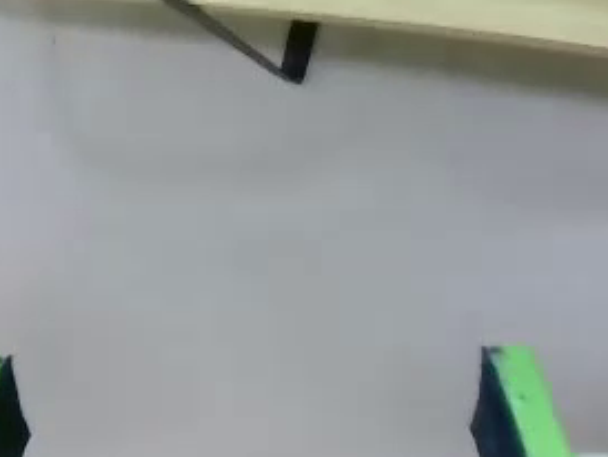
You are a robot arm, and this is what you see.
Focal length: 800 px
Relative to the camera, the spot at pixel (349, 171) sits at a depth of 58 cm.
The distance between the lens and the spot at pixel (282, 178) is 61 cm.
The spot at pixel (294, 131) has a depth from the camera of 61 cm.
